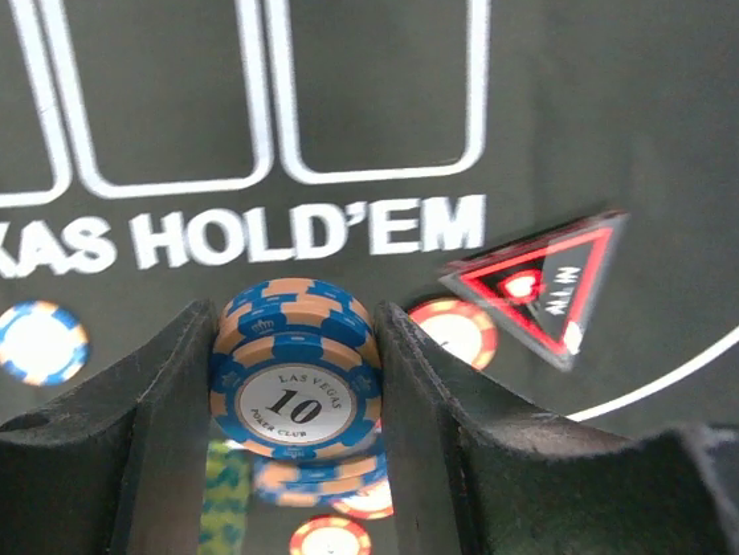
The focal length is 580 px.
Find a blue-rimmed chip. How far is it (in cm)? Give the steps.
Pixel: (40, 337)
Endpoints: (6, 310), (72, 376)
Size in the image = √((72 − 6)² + (376 − 310)²) = 93 px
True size ≈ 4.0 cm
Distance from the camera = focal length × true size / size in the image = 580 × 4.0 / 93 = 24.9 cm
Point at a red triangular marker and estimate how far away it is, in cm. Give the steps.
Pixel: (531, 280)
Endpoints: (482, 251), (596, 293)
Size in the image = √((596 − 482)² + (293 − 251)²) = 121 px
True size ≈ 4.8 cm
Distance from the camera = focal length × true size / size in the image = 580 × 4.8 / 121 = 23.0 cm
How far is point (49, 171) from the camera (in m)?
0.222
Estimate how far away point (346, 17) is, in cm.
19.8
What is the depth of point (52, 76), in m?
0.209
